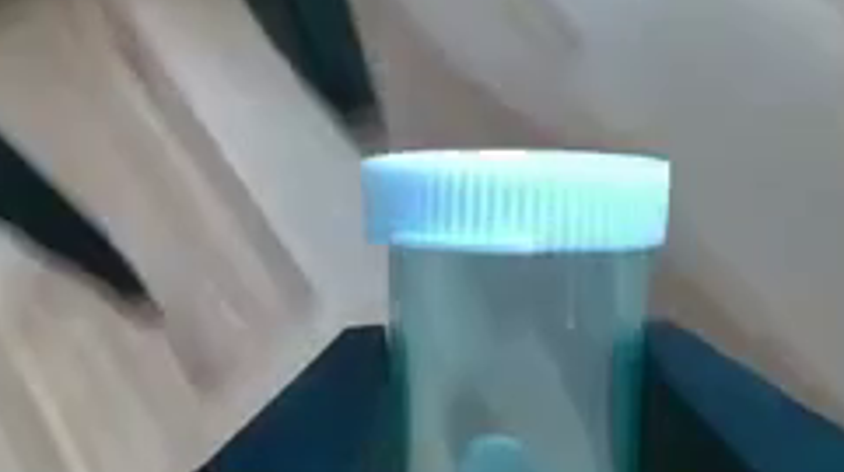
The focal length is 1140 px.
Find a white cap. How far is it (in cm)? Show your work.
Position in the image: (485, 197)
Edge pixels: (365, 202), (667, 202)
Size in pixels = 667 - 365 = 302 px
Real size ≈ 2.6 cm
Depth = focal length * real size / size in pixels = 1140 * 2.6 / 302 = 9.8 cm
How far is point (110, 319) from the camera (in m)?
0.331
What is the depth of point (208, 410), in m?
0.310
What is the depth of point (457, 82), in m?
0.317
